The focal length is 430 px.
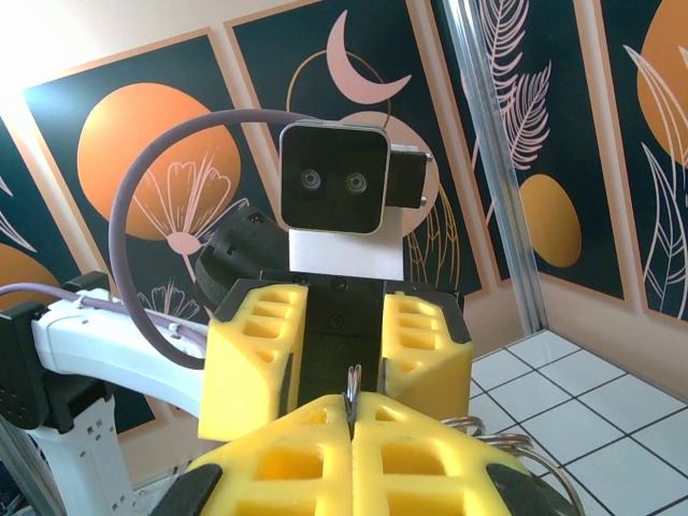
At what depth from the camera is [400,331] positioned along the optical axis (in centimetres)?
12.6

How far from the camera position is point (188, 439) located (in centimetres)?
83.1

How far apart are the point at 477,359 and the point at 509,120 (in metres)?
0.459

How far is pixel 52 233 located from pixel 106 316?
48.5cm

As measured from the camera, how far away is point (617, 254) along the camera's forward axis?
2.091 ft

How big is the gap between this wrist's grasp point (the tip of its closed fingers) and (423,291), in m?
0.076

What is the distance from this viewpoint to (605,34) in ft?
1.717

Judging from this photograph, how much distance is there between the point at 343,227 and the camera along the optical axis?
0.174 m

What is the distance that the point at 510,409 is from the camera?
2.238 feet

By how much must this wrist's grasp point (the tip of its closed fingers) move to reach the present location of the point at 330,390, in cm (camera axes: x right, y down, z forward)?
(-0.7, 1.8, 8.2)

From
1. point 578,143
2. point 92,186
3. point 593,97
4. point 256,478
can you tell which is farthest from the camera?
point 92,186

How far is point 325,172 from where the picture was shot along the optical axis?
6.55 inches

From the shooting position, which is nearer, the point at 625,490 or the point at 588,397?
the point at 625,490

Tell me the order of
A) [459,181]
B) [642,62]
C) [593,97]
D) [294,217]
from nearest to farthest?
[294,217], [642,62], [593,97], [459,181]

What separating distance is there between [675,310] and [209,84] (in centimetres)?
78.4

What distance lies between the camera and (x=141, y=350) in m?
0.311

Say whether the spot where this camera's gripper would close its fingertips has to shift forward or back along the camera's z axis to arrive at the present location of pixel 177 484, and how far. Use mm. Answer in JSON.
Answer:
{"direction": "back", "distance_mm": 34}

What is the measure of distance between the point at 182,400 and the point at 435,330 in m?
0.238

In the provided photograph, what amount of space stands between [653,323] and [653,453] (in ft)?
0.621

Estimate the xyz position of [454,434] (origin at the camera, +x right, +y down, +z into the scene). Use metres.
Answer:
(0.019, 0.029, 0.071)

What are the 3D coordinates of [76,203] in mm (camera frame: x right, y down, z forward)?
(-449, -99, 709)

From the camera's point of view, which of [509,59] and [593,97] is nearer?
[593,97]

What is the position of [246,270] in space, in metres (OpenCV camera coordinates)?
(-0.056, 0.005, 0.248)

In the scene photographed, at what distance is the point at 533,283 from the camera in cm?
87.5

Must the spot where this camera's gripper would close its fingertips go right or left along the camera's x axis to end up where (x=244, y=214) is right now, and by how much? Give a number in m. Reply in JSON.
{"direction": "left", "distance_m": 0.064}

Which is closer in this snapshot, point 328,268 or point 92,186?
point 328,268

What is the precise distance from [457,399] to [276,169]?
70.0 centimetres
